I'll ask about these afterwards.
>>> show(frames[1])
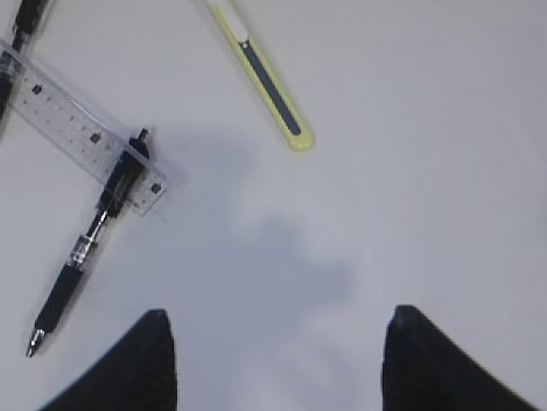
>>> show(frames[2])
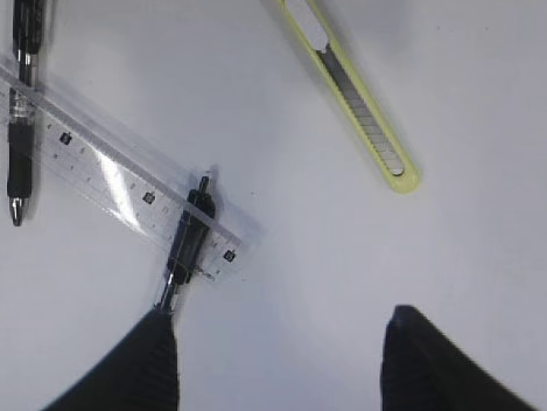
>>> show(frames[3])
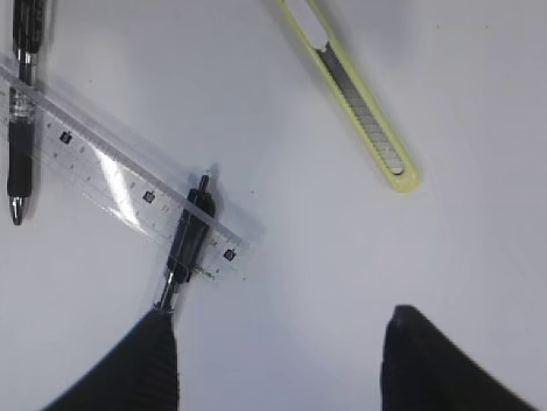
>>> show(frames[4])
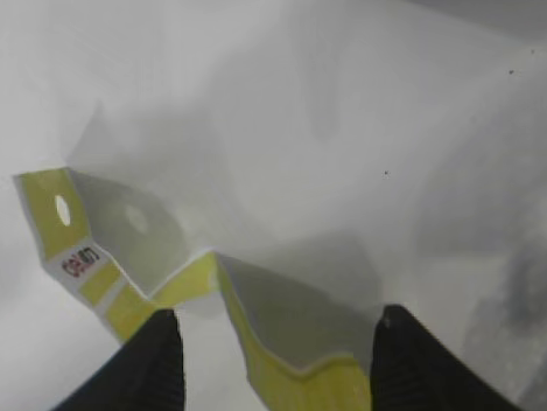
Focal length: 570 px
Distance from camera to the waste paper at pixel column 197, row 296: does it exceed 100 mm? yes
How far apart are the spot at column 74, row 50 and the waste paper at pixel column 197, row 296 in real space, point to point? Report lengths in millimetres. 75
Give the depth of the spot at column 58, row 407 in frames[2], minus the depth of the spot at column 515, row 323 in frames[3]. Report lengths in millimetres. -212
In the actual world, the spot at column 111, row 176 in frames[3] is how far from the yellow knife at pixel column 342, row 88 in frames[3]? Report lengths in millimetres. 122
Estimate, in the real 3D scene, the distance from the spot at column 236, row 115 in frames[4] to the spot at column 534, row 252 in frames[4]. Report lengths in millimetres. 98
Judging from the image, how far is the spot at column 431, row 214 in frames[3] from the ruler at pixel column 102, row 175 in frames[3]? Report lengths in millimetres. 166
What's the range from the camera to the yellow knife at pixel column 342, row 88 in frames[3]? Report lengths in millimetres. 271
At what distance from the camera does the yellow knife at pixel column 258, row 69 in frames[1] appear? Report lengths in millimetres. 366
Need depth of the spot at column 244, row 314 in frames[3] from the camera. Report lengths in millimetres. 308
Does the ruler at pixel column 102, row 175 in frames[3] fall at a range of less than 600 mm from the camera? yes
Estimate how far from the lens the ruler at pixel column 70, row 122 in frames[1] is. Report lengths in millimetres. 354
